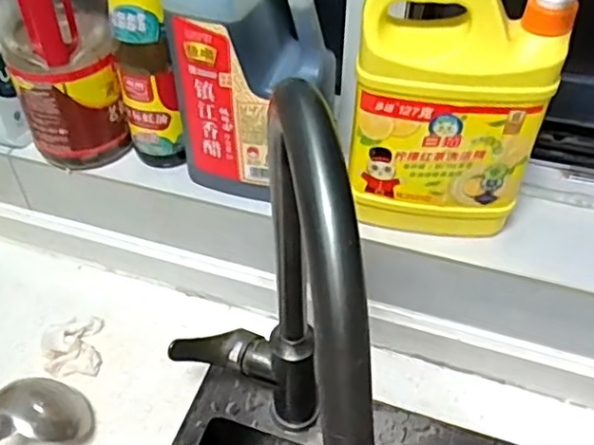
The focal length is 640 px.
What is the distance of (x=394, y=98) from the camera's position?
499 millimetres

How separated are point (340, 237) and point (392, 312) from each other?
0.403m

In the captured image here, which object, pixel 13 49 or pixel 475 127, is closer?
pixel 475 127

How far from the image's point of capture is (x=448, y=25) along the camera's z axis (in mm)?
474

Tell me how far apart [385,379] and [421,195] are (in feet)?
0.644

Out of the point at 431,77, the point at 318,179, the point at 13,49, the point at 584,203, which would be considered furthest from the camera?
the point at 584,203

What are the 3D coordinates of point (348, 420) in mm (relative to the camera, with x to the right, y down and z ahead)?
(22, 86, 272)

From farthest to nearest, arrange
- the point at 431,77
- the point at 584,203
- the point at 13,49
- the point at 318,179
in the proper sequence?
the point at 584,203
the point at 13,49
the point at 431,77
the point at 318,179

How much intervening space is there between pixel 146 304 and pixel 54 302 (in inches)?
4.08

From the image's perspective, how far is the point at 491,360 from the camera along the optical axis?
2.080 feet

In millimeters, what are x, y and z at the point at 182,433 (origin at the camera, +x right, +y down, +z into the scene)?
(-110, 203, 593)

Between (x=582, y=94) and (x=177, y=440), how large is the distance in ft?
1.631

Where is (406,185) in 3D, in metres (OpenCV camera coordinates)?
(0.090, -0.030, 0.547)

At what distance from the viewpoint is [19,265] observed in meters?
0.742

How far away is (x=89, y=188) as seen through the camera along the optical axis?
0.682m

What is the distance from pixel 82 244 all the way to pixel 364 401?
0.548 m

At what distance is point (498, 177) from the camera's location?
53.4 centimetres

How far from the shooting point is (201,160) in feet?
1.994

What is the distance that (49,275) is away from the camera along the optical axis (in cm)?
72.6

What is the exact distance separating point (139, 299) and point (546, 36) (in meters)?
0.481

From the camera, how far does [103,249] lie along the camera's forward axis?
0.731m

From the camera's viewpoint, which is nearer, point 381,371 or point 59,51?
point 59,51

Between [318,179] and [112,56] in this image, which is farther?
[112,56]
